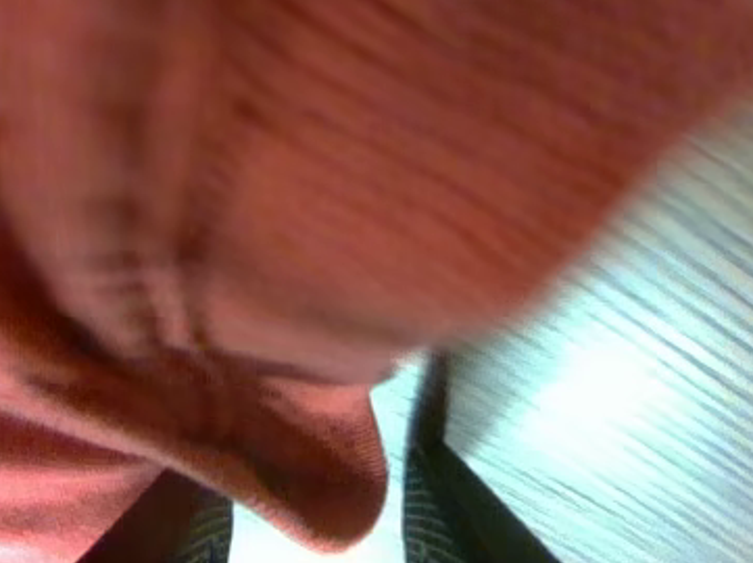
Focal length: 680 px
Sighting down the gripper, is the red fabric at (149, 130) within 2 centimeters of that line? No.
